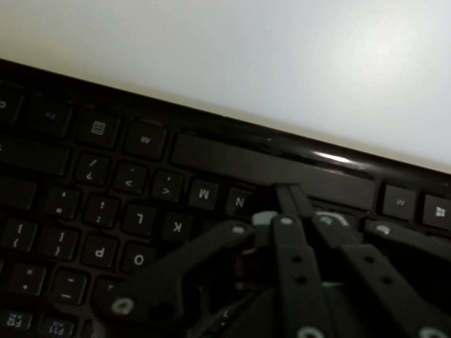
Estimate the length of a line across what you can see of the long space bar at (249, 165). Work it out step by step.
Physical size ~ 10.9 cm
Edge pixels: (174, 147), (373, 196)
Size in the image = sqrt((373 - 174)**2 + (196 - 147)**2) = 205 px
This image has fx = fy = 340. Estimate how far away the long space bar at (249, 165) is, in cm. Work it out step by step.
Distance = focal length * physical size / size in the image = 340 * 10.9 / 205 = 18.1 cm
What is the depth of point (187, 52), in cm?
19.7
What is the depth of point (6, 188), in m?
0.163
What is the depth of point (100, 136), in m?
0.171
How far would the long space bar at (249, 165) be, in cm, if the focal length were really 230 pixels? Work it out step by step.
Distance = focal length * physical size / size in the image = 230 * 10.9 / 205 = 12.2 cm
